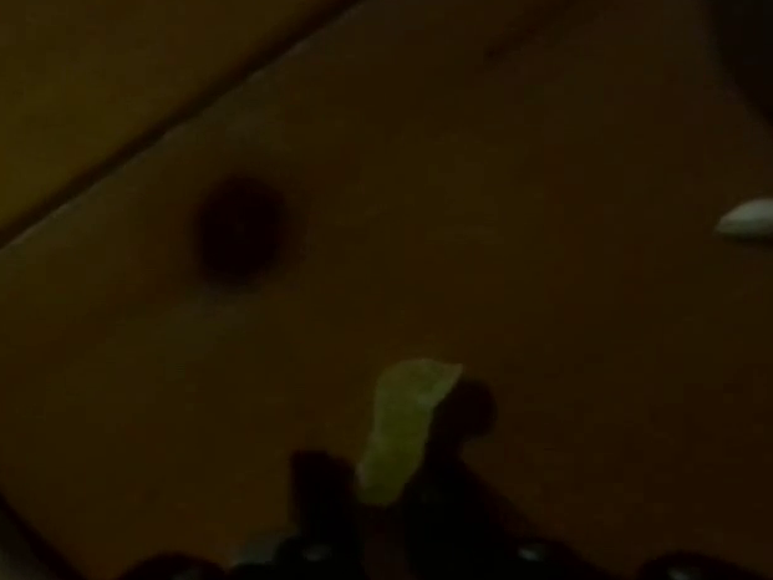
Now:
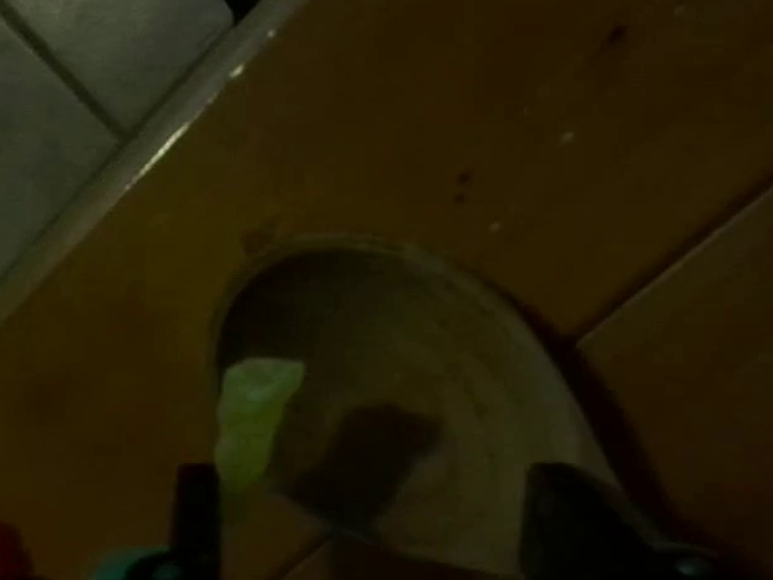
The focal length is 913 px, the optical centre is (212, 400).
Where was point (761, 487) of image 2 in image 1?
[98, 479]
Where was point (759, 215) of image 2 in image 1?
[101, 198]
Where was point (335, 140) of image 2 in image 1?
out of view
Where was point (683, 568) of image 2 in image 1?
on the gripper
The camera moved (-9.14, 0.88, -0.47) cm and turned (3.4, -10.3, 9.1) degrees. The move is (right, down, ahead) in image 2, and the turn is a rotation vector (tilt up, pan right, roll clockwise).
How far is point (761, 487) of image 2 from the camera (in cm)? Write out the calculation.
In image 1: (98, 479)
Lens distortion: small
Corrected for the turn = (98, 479) rotated by (-3.4, 10.3, -9.1) degrees = (280, 537)
Shift in x = 280 − 761 = -481 px
Pixels from centre = 280 − 212 = 68 px
Depth = (focal length × move right − pixels from centre × move ahead) ÷ shift = (913 × (-9.14) − 68 × (-0.47)) ÷ (-481) = (-8344.82 − (-31.96)) ÷ (-481) = -8312.86 ÷ (-481) = 17.3 cm
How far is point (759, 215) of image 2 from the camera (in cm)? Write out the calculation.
In image 1: (101, 198)
Lens distortion: small
Corrected for the turn = (101, 198) rotated by (-3.4, 10.3, -9.1) degrees = (240, 262)
Shift in x = 240 − 759 = -519 px
Pixels from centre = 240 − 212 = 28 px
Depth = (focal length × move right − pixels from centre × move ahead) ÷ shift = (913 × (-9.14) − 28 × (-0.47)) ÷ (-519) = (-8344.82 − (-13.16)) ÷ (-519) = -8331.66 ÷ (-519) = 16.1 cm
